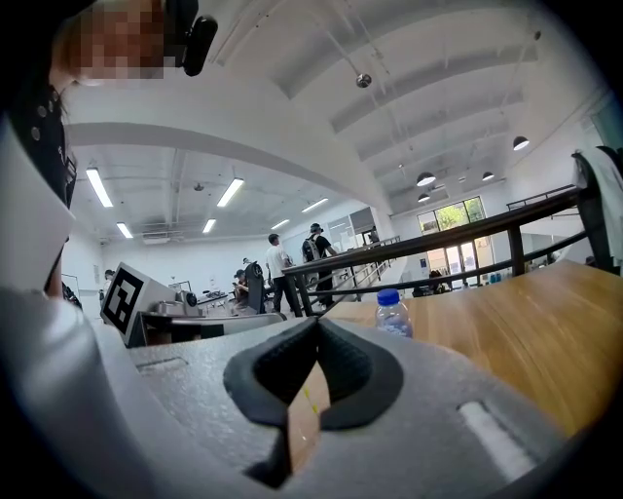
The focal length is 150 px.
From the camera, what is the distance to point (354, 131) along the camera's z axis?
10.277 feet

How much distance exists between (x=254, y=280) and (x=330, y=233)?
198.60 inches

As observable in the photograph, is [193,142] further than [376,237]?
No

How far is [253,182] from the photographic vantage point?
420.6cm

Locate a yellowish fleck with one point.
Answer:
[306, 392]

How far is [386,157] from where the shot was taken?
416.6 centimetres

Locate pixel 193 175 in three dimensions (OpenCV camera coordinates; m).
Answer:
(-3.167, -1.827, 3.008)

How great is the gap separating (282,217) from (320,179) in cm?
478.3

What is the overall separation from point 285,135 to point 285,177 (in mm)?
2850

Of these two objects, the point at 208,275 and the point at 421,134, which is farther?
the point at 208,275

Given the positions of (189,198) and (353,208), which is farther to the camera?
(353,208)

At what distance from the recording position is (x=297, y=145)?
1.80 metres

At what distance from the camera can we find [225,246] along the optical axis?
6.16 m

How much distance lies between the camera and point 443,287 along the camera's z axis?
6.19m

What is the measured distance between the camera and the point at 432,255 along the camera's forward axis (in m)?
6.51

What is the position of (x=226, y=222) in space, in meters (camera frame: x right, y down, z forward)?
(-4.013, -1.048, 6.121)

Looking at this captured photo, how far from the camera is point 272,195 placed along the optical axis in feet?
17.04

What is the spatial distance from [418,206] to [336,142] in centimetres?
518.5
